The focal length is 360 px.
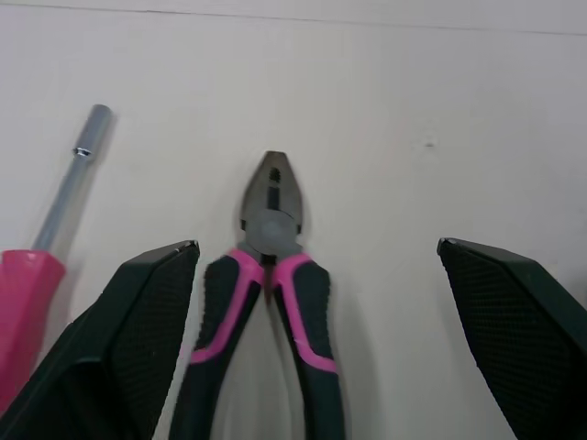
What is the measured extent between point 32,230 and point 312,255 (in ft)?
0.416

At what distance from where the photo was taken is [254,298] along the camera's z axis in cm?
14.2

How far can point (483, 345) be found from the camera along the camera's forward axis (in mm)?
80

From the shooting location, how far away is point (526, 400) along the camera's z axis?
6.7cm

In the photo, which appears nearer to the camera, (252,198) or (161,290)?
(161,290)

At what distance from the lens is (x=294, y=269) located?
0.142 metres

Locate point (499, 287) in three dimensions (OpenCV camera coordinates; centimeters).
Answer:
(4.3, 1.3, 7.4)

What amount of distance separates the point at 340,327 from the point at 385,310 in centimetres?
2.0

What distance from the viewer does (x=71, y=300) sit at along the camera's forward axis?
5.60 inches

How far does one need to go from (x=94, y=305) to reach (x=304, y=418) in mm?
85

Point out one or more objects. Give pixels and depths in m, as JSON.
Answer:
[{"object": "screwdriver", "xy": [27, 293], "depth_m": 0.130}, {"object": "pliers", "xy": [271, 276], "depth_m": 0.152}]

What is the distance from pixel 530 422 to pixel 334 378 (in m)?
0.066

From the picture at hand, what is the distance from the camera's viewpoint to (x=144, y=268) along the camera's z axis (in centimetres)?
7.3

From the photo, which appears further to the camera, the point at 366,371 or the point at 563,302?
the point at 366,371

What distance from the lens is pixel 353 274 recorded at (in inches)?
6.17

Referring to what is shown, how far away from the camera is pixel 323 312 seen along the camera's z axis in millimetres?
136

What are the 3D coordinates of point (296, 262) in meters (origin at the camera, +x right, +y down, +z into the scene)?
(0.002, 0.015, 0.144)

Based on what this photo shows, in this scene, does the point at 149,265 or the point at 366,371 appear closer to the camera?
the point at 149,265
